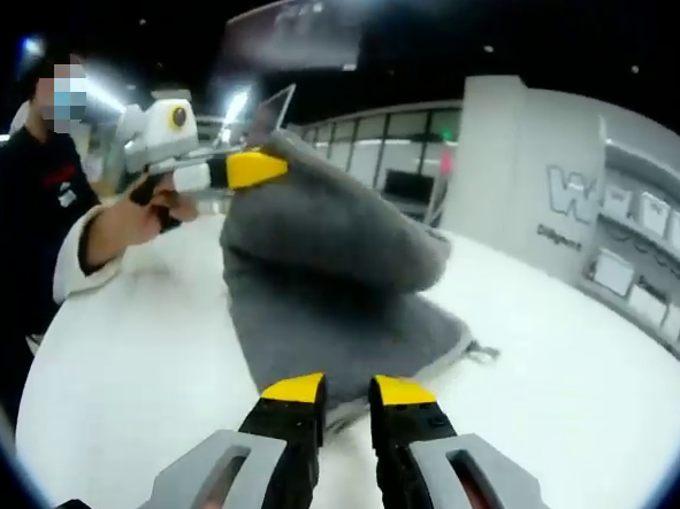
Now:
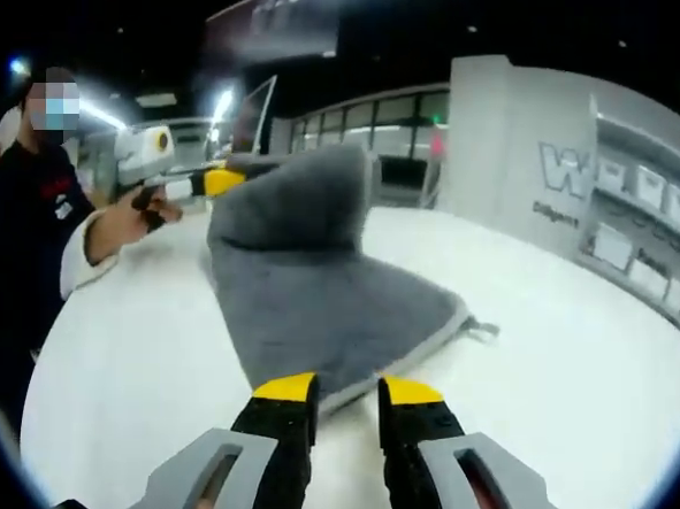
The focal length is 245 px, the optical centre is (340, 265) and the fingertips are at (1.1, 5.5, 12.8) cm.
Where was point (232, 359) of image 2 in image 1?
[241, 367]
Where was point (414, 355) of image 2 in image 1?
[419, 376]
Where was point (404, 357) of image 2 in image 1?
[409, 377]
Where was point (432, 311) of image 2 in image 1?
[437, 334]
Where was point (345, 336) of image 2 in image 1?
[353, 351]
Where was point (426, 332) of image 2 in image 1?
[432, 355]
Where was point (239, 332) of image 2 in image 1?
[250, 340]
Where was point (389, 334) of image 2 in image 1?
[396, 355]
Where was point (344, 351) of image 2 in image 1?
[352, 365]
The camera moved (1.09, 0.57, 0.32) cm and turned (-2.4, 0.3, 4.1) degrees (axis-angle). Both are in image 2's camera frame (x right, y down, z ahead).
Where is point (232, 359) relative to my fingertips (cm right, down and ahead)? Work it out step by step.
In image 1: (241, 367)
Lens distortion: too large to triangulate
Estimated depth ≈ 15.1 cm
Right of the camera ≈ -7.5 cm
Down from the camera ≈ 6.6 cm
From the fingertips = (right, down, depth) − fingertips = (-7.5, 6.6, 15.1) − (1.1, 5.5, 12.8) = (-8.6, 1.1, 2.3) cm
Would closing now pinch that exact spot? no
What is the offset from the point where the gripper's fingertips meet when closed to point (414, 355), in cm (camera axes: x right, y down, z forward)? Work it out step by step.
In image 1: (419, 376)
Lens distortion: too large to triangulate
Estimated depth ≈ 15.1 cm
Right of the camera ≈ 5.0 cm
Down from the camera ≈ 6.1 cm
From the fingertips = (right, down, depth) − fingertips = (5.0, 6.1, 15.1) − (1.1, 5.5, 12.8) = (3.9, 0.6, 2.3) cm
Would closing now pinch that exact spot? no
